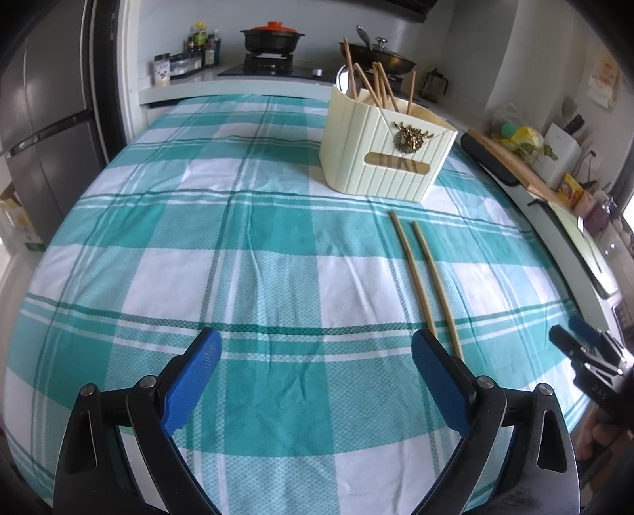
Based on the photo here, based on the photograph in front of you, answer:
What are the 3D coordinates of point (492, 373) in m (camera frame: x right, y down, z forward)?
(0.176, 0.111, 0.178)

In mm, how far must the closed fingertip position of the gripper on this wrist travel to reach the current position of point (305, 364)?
55

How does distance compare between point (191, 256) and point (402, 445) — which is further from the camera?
point (191, 256)

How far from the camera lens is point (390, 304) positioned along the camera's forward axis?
21.2 cm

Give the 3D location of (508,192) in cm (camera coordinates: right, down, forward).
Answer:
(47.9, -17.2, 44.7)

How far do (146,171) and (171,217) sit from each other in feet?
0.44

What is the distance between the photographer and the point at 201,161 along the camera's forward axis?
31.7 centimetres

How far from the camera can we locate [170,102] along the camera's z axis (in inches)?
21.24

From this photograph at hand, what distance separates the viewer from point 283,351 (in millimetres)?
172

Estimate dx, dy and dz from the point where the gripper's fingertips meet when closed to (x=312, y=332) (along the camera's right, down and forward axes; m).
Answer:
(-0.002, 0.020, 0.055)

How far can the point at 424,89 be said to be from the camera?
0.94m

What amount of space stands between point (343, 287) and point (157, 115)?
80.5 cm

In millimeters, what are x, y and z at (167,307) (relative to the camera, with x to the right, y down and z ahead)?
(-122, 37, 174)

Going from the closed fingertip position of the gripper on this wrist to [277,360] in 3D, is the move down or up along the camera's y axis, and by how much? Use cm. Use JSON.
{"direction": "down", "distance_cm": 3.6}

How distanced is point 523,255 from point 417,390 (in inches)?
13.56

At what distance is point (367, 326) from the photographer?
0.642ft

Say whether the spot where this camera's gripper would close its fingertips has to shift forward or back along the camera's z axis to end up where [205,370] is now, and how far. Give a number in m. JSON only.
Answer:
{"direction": "back", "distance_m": 0.039}

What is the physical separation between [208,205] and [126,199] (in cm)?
13.0

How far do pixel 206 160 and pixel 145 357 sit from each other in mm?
289

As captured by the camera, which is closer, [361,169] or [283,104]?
[361,169]

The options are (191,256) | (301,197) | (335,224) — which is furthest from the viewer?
(301,197)

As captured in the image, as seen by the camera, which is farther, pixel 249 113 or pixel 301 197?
pixel 249 113

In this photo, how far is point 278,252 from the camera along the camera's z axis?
9.12 inches

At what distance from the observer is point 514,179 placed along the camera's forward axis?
41.7cm

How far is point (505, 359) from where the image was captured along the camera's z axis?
18.9 cm

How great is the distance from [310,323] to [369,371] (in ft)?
0.20

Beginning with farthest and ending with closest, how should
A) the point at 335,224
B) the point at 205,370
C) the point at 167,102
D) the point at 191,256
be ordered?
1. the point at 167,102
2. the point at 335,224
3. the point at 191,256
4. the point at 205,370
